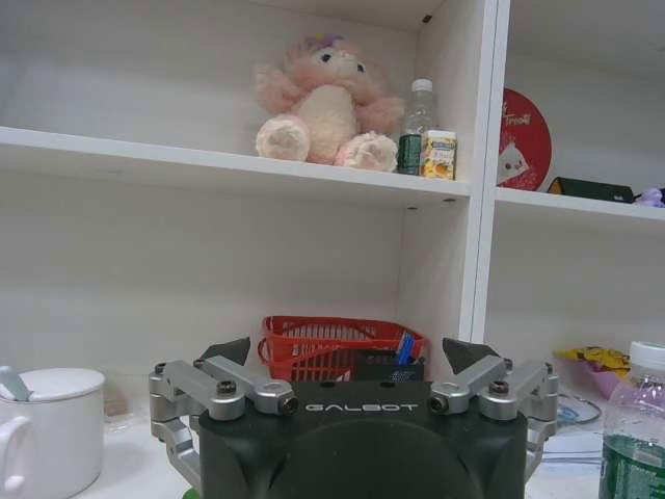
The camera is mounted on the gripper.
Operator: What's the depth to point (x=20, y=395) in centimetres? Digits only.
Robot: 33.9
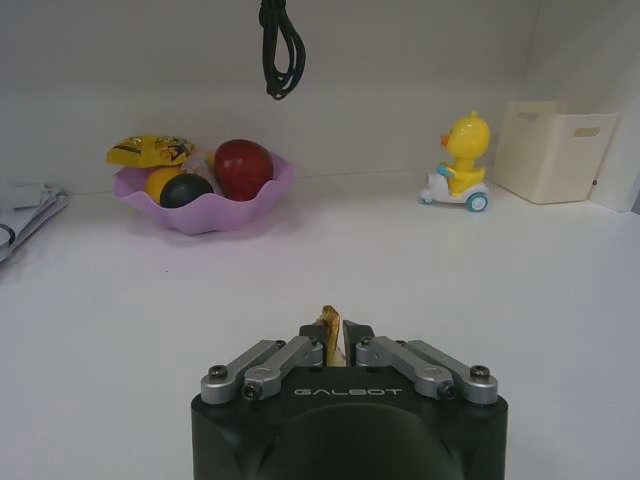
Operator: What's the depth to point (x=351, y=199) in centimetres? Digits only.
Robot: 55.0
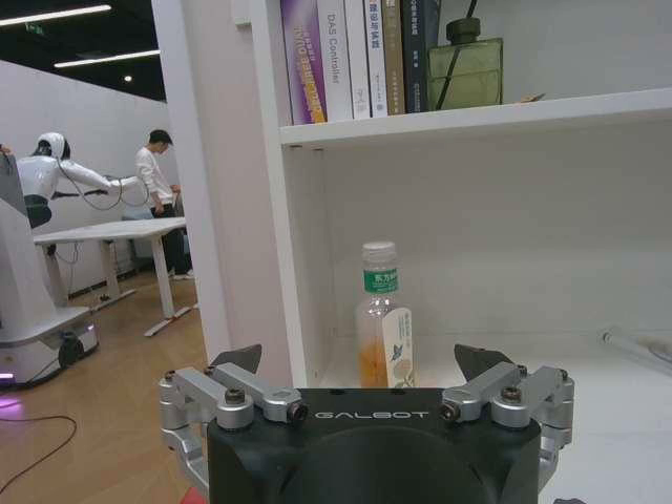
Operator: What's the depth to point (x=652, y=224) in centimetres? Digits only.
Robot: 62.3
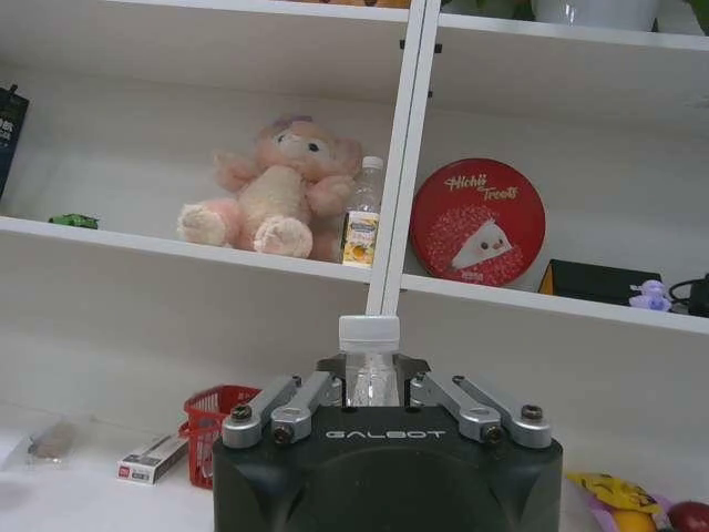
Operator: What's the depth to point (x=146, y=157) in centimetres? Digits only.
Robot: 84.6
